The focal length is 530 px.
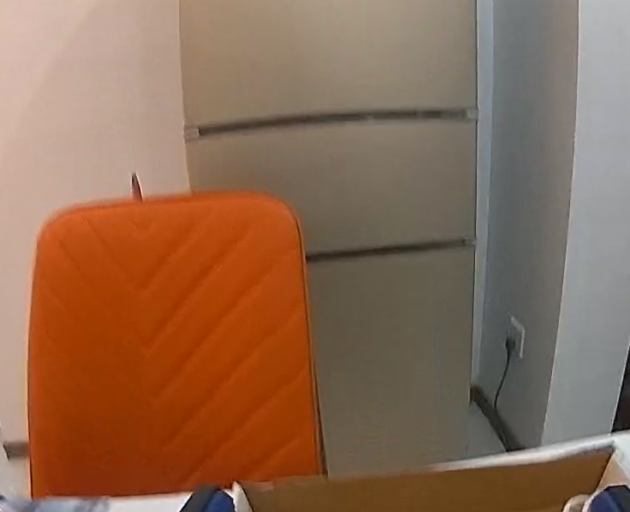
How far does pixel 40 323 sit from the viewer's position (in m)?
0.562

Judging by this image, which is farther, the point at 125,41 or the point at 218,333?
the point at 125,41

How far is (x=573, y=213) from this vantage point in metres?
1.063

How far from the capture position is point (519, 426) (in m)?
1.379

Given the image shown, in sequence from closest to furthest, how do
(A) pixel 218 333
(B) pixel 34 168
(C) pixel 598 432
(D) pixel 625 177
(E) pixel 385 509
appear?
1. (E) pixel 385 509
2. (A) pixel 218 333
3. (D) pixel 625 177
4. (C) pixel 598 432
5. (B) pixel 34 168

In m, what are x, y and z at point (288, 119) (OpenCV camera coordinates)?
(-0.052, -0.236, 0.893)

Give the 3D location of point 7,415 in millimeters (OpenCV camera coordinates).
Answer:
(-1115, 492, 1572)

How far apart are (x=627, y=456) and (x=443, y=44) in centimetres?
76.3

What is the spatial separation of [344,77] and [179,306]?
0.536 metres

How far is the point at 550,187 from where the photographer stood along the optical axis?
1146 millimetres

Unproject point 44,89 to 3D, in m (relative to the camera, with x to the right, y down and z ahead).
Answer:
(-0.776, -0.492, 1.300)

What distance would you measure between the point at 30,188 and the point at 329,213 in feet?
3.190

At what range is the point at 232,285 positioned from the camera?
503 mm

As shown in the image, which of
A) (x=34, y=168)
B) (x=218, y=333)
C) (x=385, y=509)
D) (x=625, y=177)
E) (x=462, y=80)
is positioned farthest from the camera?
(x=34, y=168)

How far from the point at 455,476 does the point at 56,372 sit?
0.479 m

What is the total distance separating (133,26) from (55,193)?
501 mm

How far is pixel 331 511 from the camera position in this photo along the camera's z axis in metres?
0.292

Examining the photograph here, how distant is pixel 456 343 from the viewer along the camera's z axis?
3.427ft

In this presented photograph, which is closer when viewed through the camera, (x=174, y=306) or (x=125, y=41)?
(x=174, y=306)

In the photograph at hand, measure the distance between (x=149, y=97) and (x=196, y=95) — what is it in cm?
56.0

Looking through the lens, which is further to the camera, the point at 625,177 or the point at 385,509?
the point at 625,177

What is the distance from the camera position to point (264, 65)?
863 millimetres

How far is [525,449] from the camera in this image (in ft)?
4.365
